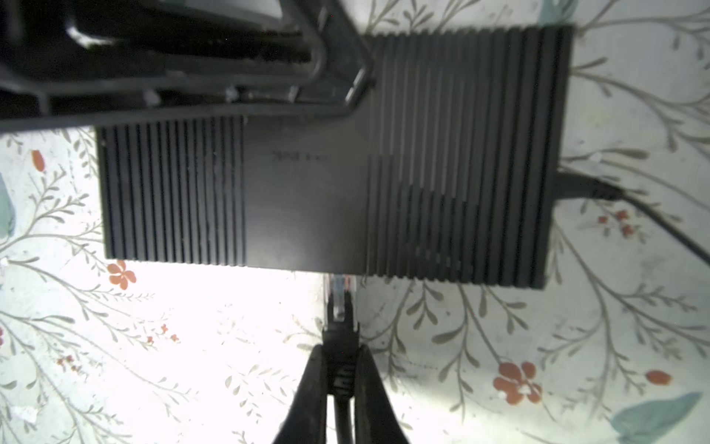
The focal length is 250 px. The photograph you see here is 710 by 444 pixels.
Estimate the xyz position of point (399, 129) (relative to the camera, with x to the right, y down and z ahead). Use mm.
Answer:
(17, -24, 73)

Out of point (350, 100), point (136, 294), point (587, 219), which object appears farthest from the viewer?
point (136, 294)

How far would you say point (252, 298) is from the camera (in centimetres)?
11.1

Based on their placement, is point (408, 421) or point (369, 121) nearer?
point (369, 121)

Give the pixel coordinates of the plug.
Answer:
(340, 331)

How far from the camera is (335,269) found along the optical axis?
0.079m

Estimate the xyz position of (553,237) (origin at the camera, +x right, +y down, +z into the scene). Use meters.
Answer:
(0.079, 0.007, 0.093)

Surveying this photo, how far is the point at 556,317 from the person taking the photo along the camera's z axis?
96mm

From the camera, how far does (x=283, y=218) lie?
0.256 ft

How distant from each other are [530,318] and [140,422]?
18.8 centimetres

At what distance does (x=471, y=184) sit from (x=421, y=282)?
4.5 centimetres

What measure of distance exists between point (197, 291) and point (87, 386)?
0.083 m

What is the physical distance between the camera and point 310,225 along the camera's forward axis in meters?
0.078

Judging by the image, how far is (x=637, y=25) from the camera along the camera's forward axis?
0.082m

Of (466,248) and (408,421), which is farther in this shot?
(408,421)

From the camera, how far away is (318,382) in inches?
2.81

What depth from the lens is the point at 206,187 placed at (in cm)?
7.9

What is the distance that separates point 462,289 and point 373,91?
7.8 cm
